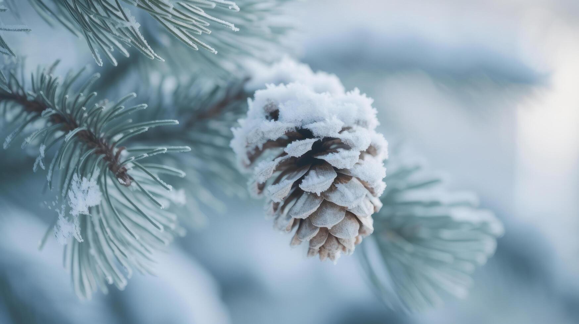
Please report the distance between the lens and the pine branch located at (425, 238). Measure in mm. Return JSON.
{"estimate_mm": 173}
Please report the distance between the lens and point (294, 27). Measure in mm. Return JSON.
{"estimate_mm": 165}
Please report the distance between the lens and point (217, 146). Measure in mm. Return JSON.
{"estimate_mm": 162}
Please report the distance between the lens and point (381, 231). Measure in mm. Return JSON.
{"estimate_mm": 176}
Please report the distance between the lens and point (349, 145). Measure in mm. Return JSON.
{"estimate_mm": 114}
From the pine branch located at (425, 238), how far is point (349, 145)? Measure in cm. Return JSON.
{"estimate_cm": 8.0}
